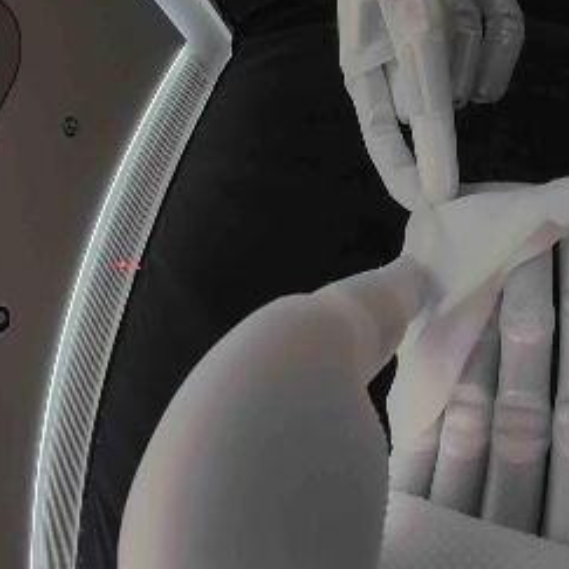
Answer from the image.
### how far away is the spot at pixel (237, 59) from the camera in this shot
The distance from the camera to the spot at pixel (237, 59) is 4.5 ft.

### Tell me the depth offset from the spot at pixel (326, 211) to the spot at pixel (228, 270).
Compared with the spot at pixel (326, 211), the spot at pixel (228, 270) is farther from the lens by 0.5 ft.

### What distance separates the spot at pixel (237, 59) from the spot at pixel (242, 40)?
Between the spot at pixel (237, 59) and the spot at pixel (242, 40), the distance is 0.4 ft.

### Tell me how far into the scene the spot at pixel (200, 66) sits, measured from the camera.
The distance between the lens and the spot at pixel (200, 66) is 4.4 ft.

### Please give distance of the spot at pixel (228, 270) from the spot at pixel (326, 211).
The straight-line distance between the spot at pixel (228, 270) and the spot at pixel (326, 211) is 1.1 ft.

